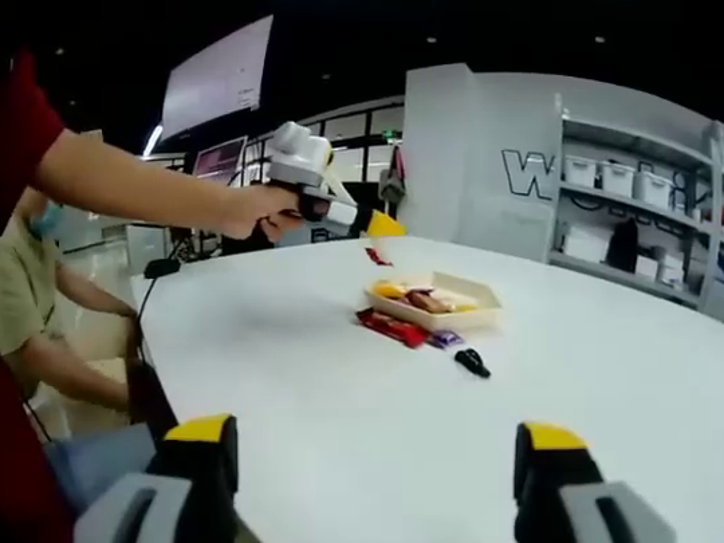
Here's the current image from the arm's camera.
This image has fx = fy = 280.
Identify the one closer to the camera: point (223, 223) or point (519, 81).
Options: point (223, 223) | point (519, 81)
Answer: point (223, 223)
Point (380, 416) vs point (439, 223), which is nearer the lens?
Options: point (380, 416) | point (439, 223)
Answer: point (380, 416)
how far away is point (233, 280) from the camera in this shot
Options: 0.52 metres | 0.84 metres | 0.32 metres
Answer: 0.52 metres
